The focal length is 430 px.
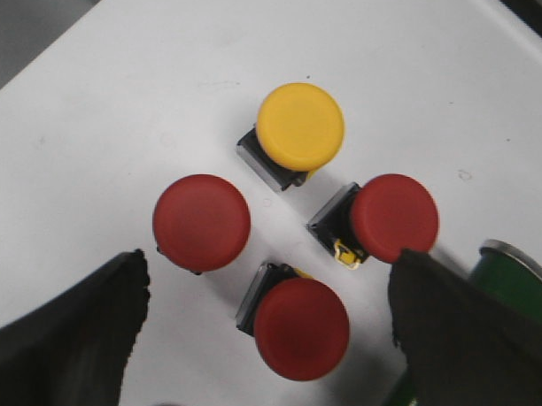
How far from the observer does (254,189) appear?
0.252 m

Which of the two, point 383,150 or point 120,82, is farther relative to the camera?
point 383,150

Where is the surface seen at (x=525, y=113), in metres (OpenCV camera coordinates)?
(0.169, -0.059, 0.288)

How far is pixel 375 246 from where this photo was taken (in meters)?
0.183

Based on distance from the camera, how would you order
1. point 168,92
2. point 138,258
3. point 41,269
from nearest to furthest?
point 138,258, point 41,269, point 168,92

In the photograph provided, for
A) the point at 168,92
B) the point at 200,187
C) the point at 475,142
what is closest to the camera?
the point at 200,187

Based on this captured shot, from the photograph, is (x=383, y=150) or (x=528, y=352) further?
(x=383, y=150)

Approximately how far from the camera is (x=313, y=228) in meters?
0.242

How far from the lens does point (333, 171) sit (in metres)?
0.261

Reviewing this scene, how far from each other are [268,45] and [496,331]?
22.4cm

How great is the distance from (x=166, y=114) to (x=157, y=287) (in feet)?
0.318

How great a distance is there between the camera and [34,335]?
73 mm

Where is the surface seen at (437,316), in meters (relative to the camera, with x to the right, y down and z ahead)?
(0.035, 0.024, 0.094)

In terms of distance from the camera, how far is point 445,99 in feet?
0.915

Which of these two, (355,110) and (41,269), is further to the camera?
(355,110)

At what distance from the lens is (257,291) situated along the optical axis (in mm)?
217

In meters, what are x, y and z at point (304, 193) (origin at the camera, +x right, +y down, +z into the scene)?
(0.020, -0.006, 0.257)

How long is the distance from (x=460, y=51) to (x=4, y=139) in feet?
0.919

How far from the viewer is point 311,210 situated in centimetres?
25.7

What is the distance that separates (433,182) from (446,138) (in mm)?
31

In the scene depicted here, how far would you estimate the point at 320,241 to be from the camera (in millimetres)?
247

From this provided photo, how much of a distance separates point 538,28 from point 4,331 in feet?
1.154

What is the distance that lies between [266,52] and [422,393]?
0.214m
